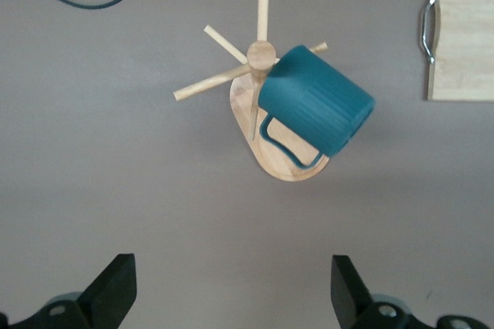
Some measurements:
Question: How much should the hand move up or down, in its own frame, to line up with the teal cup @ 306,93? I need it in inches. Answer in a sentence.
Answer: Viewed through the wrist-mounted camera, the teal cup @ 306,93 is displaced vertically from the gripper's boresight by 4.0 inches up.

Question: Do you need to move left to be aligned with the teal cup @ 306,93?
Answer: No

